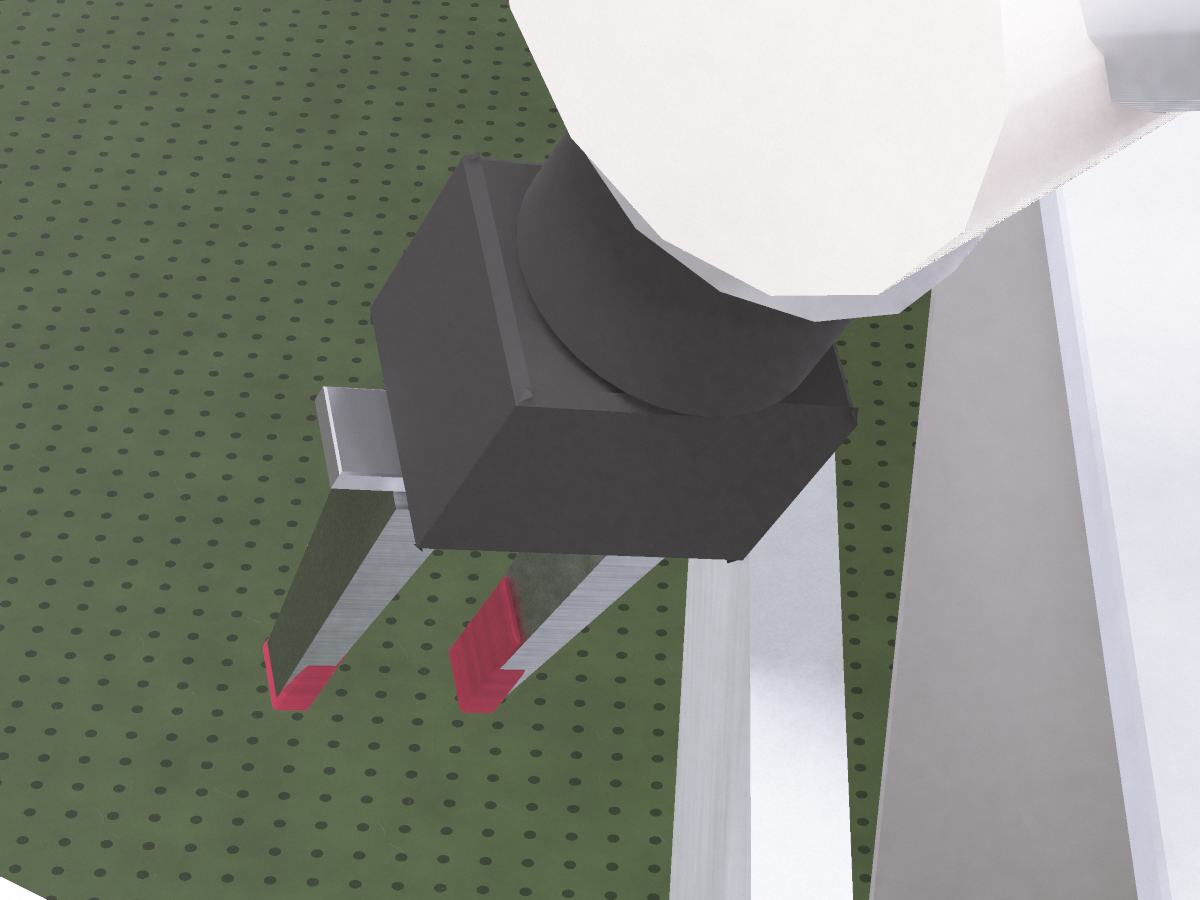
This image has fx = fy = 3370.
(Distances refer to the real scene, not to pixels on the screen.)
- Measure the straight-line distance from the point at column 59, row 455 to the point at column 554, row 638. No need to be exact. Tell me briefly.
- Roughly 5ft.
- Depth reading at the point at column 688, row 214? No need to be exact. Answer in a sentence.
- The camera is 2ft from the point at column 688, row 214.
- At what distance from the camera does the point at column 59, row 455 appear? No need to be exact. Tell me briefly.
- Estimated at 8ft.
- What's the camera depth reading for the point at column 339, row 224? No need to be exact. Tell me briefly.
- 9ft or so.
- What's the range from the camera to the point at column 366, row 276? No need to be exact. Tell me briefly.
- 8ft, roughly.
- how far away is the point at column 205, row 651 from the camera in this shot
No need to be exact. Answer in a sentence.
- That's 7ft.
